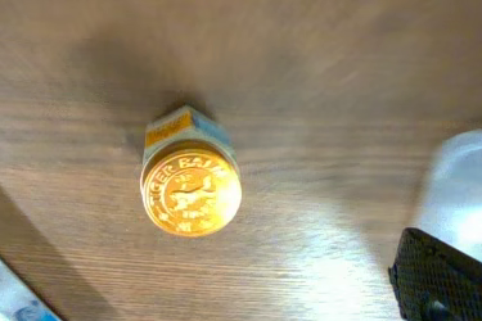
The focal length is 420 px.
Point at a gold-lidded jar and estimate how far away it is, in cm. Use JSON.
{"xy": [190, 182], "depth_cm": 17.0}
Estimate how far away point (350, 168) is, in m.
0.233
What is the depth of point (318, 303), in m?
0.255
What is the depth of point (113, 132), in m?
0.217
